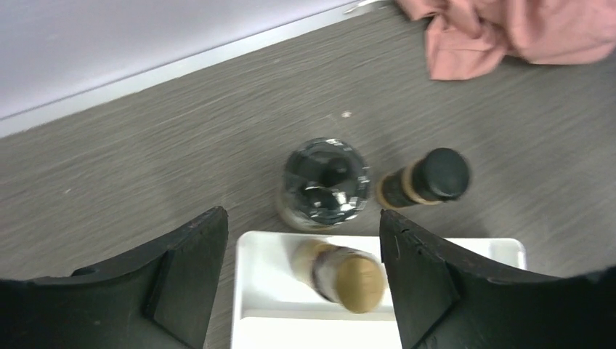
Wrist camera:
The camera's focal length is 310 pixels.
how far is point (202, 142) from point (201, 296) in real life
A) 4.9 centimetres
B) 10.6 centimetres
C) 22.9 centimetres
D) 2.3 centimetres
C) 22.9 centimetres
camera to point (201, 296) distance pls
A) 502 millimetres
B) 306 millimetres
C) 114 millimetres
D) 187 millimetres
C) 114 millimetres
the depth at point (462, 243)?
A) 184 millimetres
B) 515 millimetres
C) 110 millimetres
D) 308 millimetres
D) 308 millimetres
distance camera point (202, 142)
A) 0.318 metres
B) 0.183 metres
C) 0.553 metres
A) 0.318 metres
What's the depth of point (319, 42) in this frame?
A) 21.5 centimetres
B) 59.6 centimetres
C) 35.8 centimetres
C) 35.8 centimetres
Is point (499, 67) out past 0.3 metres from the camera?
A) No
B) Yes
B) Yes
